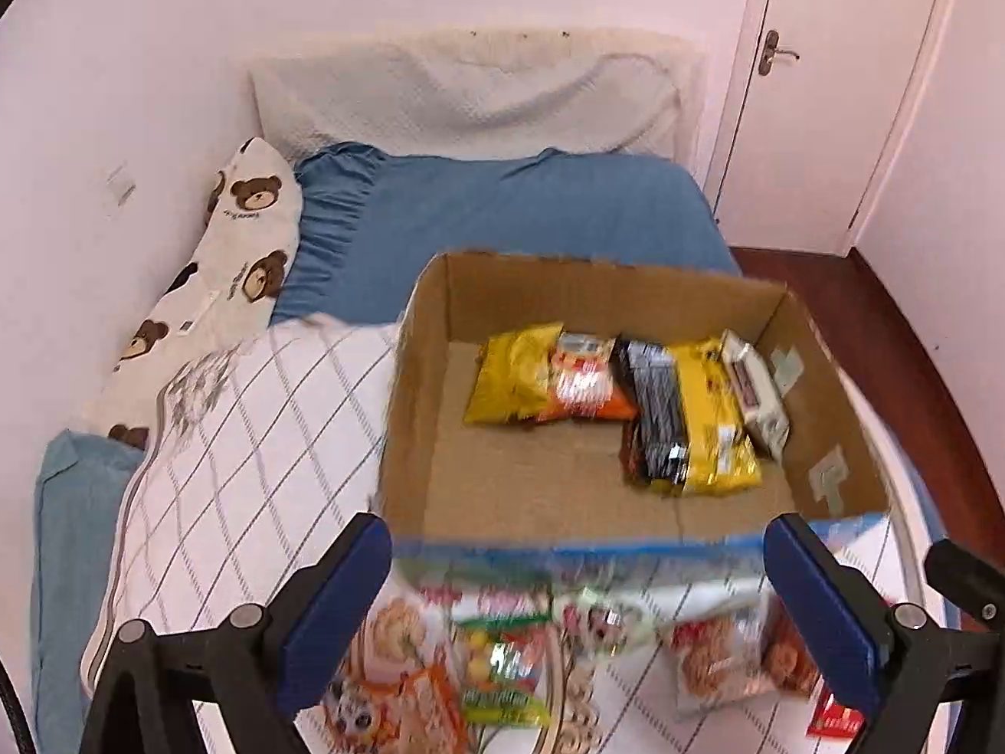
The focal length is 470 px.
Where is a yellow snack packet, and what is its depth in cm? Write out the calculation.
Pixel: (514, 362)
Opposite edges: (504, 422), (521, 330)
Size in pixels = sqrt((521 - 504)**2 + (422 - 330)**2) = 94 px
Actual size ~ 7.7 cm
Depth = focal length * actual size / size in pixels = 470 * 7.7 / 94 = 38.5 cm
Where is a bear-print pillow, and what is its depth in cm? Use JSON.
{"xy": [220, 300], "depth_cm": 86.2}
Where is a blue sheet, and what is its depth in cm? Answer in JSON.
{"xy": [381, 214], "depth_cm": 114.8}
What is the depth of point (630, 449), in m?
0.36
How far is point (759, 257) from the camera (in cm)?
192.2
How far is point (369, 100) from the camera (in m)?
1.19
